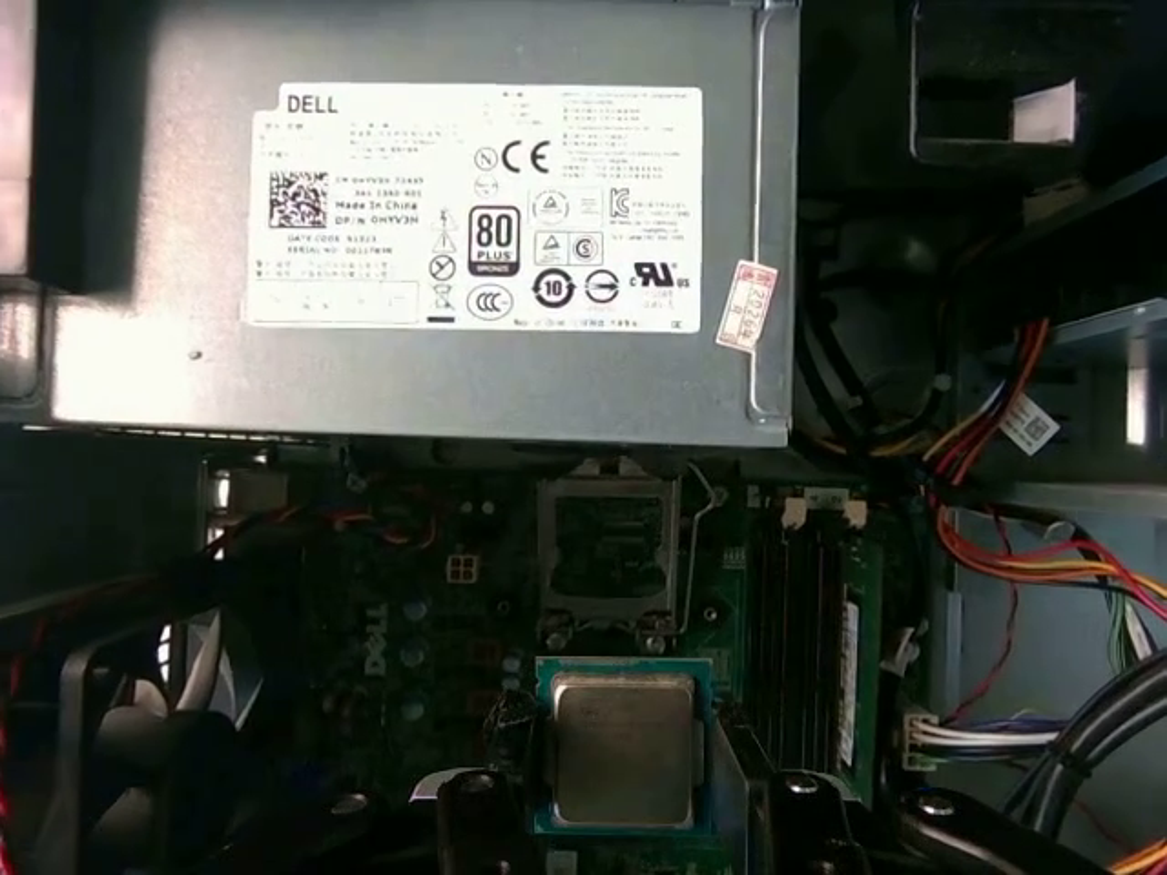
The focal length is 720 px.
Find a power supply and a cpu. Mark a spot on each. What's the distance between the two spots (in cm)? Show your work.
Power supply: pixel (422, 239), depth ~ 12.4 cm
Cpu: pixel (624, 744), depth ~ 14.9 cm
Gap in the image plane ~ 10.4 cm
Depth gap = 14.9 - 12.4 = 2.5 cm
Total distance = sqrt(gap in the image plane**2 + depth gap**2) = sqrt(10.4**2 + 2.5**2) = 10.7 cm
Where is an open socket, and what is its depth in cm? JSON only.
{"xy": [611, 544], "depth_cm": 26.2}
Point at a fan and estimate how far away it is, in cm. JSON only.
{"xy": [128, 768], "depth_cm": 15.2}
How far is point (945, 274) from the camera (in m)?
0.269
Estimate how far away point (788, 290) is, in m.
0.124
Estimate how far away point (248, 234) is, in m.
0.124
